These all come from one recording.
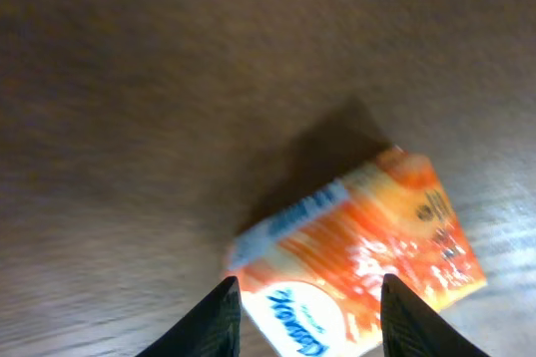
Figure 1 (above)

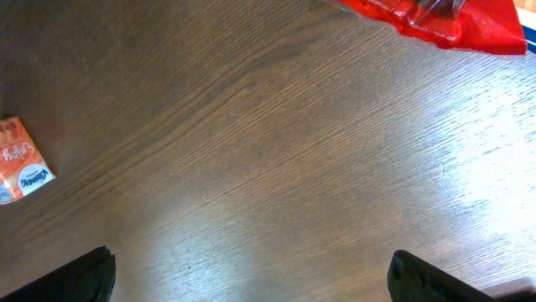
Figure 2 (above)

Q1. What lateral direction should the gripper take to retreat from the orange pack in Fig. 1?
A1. left

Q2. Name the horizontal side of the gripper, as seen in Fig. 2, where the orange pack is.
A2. left

